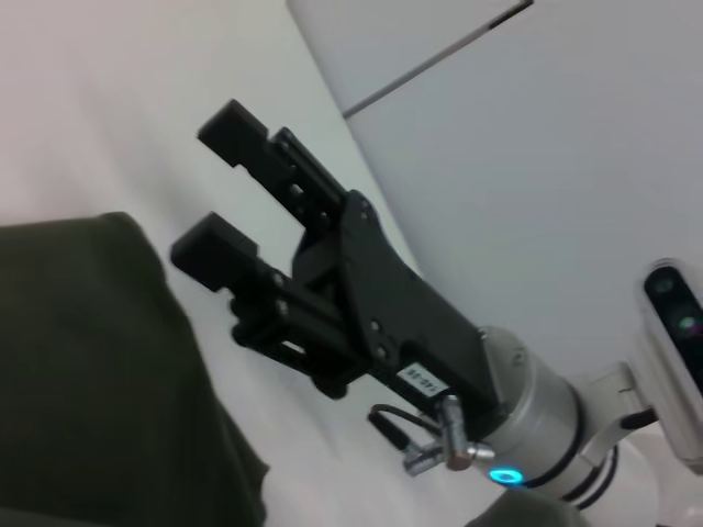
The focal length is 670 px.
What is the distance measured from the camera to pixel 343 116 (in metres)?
0.67

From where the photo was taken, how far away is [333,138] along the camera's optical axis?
61.6cm

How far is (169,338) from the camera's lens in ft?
0.95

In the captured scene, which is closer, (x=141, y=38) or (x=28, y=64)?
(x=28, y=64)

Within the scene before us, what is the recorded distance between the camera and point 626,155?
1.958 feet

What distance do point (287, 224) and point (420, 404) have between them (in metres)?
0.20

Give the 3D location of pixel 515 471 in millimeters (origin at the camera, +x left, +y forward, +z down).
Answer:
(-81, 317, 96)

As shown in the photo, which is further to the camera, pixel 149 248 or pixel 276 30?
pixel 276 30

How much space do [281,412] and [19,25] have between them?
223 millimetres

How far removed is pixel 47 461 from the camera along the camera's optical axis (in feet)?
0.72

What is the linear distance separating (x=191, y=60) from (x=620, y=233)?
404mm

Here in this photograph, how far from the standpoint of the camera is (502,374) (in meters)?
0.32

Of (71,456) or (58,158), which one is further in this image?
(58,158)

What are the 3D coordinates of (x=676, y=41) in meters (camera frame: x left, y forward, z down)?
(-0.277, 0.564, -0.190)

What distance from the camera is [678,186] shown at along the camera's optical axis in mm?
588

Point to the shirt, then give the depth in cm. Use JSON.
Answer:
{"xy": [100, 374], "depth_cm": 25.3}

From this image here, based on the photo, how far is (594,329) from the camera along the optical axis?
0.64m

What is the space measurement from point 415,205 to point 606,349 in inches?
8.99
